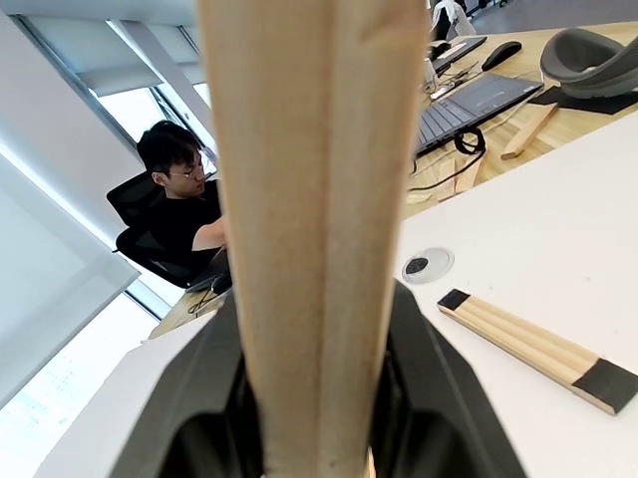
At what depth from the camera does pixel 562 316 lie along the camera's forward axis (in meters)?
0.208

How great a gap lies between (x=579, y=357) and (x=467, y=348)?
7.0 cm

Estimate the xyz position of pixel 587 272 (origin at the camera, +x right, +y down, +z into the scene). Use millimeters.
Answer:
(197, 12, 221)

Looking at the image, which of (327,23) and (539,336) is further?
(539,336)

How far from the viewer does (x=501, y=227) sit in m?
0.312

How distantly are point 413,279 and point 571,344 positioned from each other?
6.15 inches

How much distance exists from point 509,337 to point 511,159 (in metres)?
0.309

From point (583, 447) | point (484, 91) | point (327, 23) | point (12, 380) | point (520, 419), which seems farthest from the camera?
point (12, 380)

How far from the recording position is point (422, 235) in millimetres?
385

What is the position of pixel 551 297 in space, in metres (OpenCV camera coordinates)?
(0.172, 0.030, 0.223)

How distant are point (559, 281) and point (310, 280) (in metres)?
0.255

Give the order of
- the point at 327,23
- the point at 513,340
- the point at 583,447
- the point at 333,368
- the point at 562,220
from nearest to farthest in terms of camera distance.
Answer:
the point at 327,23
the point at 333,368
the point at 583,447
the point at 513,340
the point at 562,220

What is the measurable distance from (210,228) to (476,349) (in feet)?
3.467

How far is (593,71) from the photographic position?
368 mm

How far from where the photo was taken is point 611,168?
283 mm

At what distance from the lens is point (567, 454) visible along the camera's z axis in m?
0.154

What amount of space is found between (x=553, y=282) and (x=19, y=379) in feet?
6.218

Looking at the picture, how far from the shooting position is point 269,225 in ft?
0.163

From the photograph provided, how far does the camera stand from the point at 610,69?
35.1 cm

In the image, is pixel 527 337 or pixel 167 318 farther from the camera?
pixel 167 318

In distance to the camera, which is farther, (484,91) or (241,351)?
(484,91)

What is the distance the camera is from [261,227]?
50mm

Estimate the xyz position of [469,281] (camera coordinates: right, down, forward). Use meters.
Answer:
(0.140, 0.023, 0.281)
